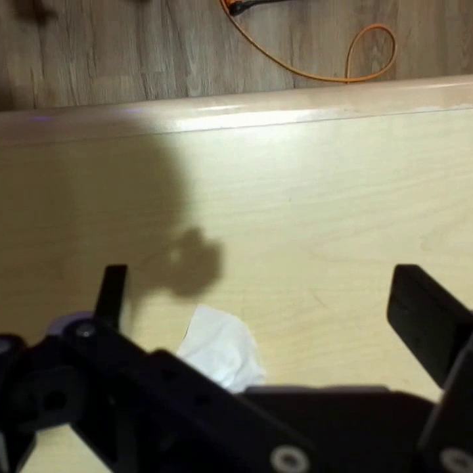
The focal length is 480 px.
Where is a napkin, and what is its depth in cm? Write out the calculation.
Location: (223, 348)
Edges: (188, 325), (265, 376)
Apparent span = √((265 - 188)² + (376 - 325)²) = 92 px
Actual span ≈ 8.4 cm
Distance = focal length · actual span / apparent span = 480 · 8.4 / 92 = 43.8 cm
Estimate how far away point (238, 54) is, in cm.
117.8
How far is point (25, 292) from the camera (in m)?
0.406
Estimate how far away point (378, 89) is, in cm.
40.0
